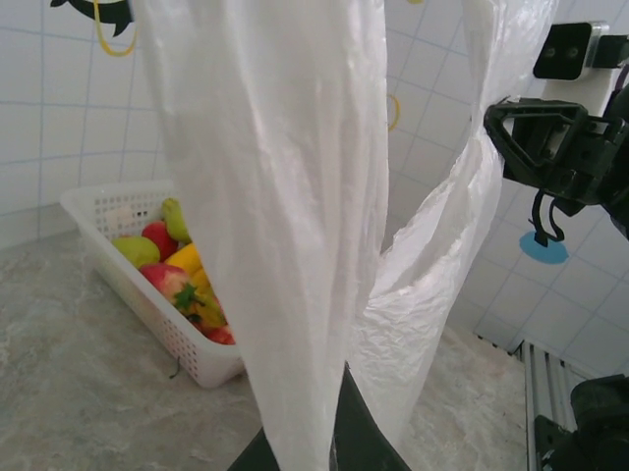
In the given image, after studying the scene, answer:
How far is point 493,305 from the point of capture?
0.768m

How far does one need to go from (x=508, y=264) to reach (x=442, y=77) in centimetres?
37.4

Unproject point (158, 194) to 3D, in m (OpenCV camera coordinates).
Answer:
(-0.245, -0.068, 0.608)

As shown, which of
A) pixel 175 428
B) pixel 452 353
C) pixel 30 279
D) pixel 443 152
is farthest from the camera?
pixel 443 152

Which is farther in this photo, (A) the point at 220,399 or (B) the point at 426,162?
(B) the point at 426,162

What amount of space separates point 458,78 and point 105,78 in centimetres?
58.5

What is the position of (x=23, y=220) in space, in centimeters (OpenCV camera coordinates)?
(-42.3, -2.5, 55.5)

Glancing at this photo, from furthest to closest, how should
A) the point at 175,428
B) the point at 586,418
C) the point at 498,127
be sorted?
the point at 586,418 > the point at 175,428 > the point at 498,127

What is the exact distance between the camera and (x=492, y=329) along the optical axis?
781 mm

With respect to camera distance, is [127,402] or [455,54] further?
[455,54]

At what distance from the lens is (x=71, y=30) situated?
49.6cm

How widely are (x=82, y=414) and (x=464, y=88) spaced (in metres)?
0.737

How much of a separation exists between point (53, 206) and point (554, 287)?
34.29 inches

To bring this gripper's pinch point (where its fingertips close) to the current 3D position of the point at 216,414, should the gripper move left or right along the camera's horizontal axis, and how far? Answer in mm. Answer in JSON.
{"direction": "left", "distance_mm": 105}

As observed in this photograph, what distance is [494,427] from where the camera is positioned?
0.527m

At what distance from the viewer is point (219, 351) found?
0.355 metres

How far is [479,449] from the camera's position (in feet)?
1.589

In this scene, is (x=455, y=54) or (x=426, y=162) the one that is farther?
(x=426, y=162)

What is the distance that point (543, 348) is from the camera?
75.0 cm

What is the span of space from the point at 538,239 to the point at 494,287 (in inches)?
4.86

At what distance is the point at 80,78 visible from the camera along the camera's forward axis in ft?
1.749

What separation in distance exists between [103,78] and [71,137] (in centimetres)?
9.9

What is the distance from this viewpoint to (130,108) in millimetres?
625

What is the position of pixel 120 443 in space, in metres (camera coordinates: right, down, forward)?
(-0.180, 0.192, 0.356)

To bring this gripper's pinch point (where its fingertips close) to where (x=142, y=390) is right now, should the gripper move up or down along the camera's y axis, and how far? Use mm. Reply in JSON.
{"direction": "down", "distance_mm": 131}

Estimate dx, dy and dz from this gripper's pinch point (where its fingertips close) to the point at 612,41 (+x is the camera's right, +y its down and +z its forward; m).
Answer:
(0.216, -0.175, 0.182)

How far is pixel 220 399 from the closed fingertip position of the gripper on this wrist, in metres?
0.381
